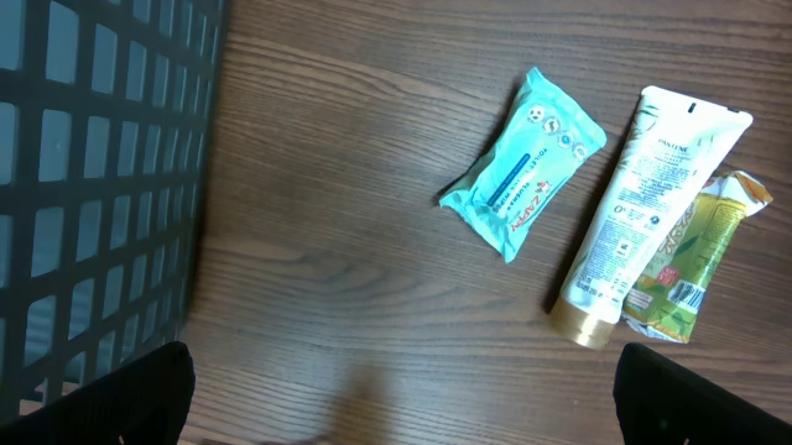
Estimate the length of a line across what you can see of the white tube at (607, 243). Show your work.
Actual size ≈ 21.0 cm
Opposite edges: (554, 324), (701, 100)
Size in the image = √((701 − 554)² + (324 − 100)²) = 268 px
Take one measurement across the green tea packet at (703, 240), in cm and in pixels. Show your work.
Actual size ≈ 14.1 cm
Opposite edges: (647, 335), (744, 172)
Size in the image = √((744 − 647)² + (335 − 172)²) = 190 px
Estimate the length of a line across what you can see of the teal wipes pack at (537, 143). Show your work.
Actual size ≈ 12.4 cm
Opposite edges: (472, 226), (573, 99)
Size in the image = √((573 − 472)² + (226 − 99)²) = 162 px
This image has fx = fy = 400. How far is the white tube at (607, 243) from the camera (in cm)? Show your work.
Depth = focal length × actual size / size in the image = 400 × 21.0 / 268 = 31.3 cm
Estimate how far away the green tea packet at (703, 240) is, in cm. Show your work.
Depth = focal length × actual size / size in the image = 400 × 14.1 / 190 = 29.7 cm
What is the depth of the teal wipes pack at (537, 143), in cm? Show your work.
Depth = focal length × actual size / size in the image = 400 × 12.4 / 162 = 30.6 cm
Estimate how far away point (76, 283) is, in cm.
17.4
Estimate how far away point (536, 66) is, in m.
0.33
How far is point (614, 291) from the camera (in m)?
0.31
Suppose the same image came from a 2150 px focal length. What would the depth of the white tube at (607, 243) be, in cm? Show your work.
Depth = focal length × actual size / size in the image = 2150 × 21.0 / 268 = 168.5 cm
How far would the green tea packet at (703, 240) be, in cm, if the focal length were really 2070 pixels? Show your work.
Depth = focal length × actual size / size in the image = 2070 × 14.1 / 190 = 153.6 cm
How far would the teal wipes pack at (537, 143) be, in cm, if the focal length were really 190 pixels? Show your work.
Depth = focal length × actual size / size in the image = 190 × 12.4 / 162 = 14.5 cm
